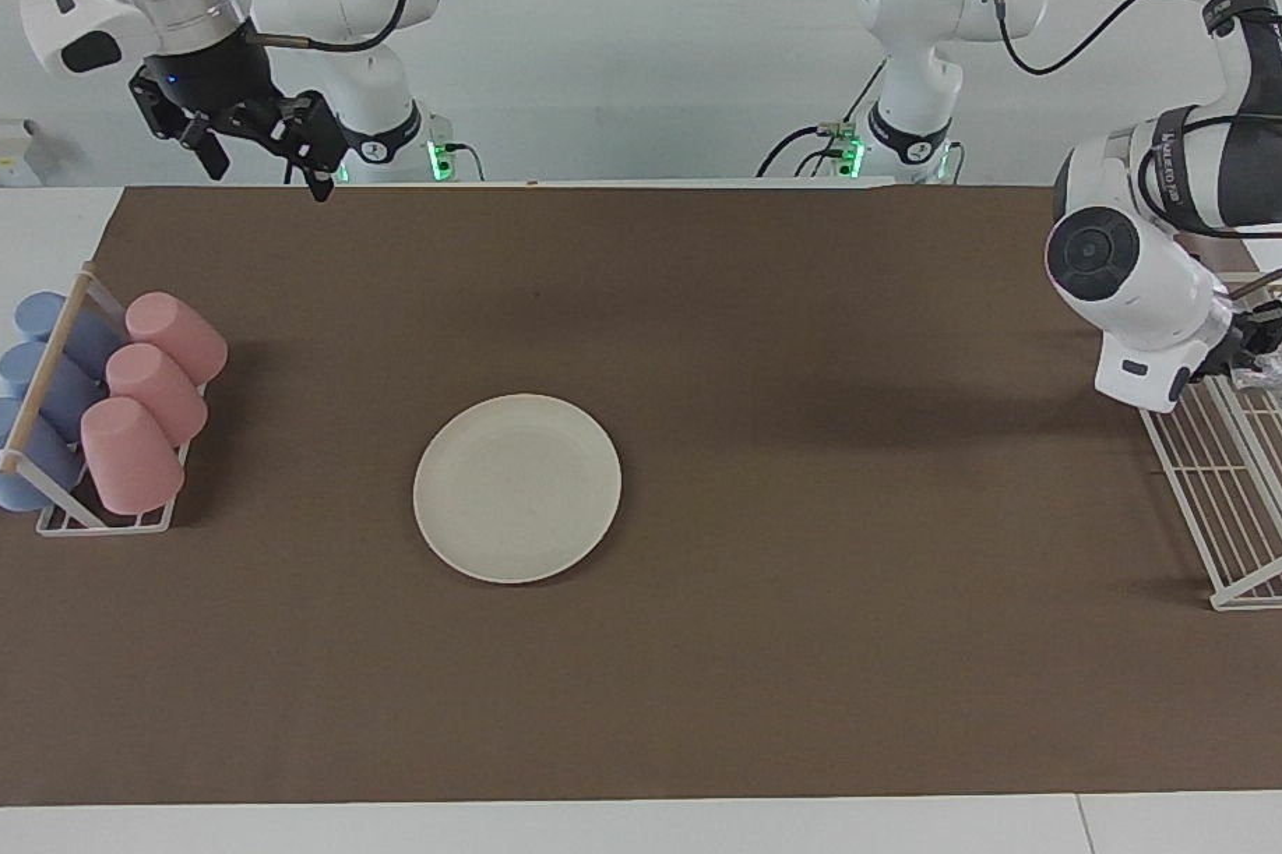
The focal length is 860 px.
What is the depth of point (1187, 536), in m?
0.936
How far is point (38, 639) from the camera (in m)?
0.857
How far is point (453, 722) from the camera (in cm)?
82.2
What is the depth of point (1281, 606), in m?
0.896
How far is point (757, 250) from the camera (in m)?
1.183
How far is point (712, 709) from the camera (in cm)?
83.3
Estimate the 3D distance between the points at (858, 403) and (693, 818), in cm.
49.5
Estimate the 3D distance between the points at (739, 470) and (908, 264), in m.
0.400
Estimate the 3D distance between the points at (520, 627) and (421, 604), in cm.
10.6
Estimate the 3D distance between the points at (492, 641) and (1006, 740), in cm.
50.8
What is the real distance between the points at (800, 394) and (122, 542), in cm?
77.6
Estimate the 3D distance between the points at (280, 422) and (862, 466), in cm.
68.3
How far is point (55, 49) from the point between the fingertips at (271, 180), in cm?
20.6
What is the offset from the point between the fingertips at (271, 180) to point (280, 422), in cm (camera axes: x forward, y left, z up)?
30.8, 12.6, -22.3
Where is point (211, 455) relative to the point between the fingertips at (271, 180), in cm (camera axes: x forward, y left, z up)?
27.7, 19.0, -25.8
